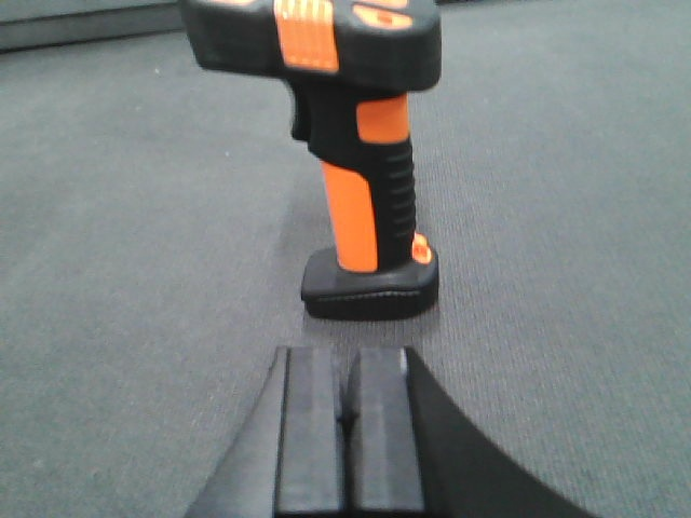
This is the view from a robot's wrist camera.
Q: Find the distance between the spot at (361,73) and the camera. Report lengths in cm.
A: Somewhere near 20.5 cm.
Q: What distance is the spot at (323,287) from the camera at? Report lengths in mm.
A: Close to 291 mm.
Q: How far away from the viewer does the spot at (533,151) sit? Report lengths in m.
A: Looks like 0.412 m.
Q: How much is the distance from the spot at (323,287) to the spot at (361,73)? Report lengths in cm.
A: The distance is about 12.6 cm.
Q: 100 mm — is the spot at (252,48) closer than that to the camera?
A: No
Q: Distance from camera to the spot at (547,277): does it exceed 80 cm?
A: No
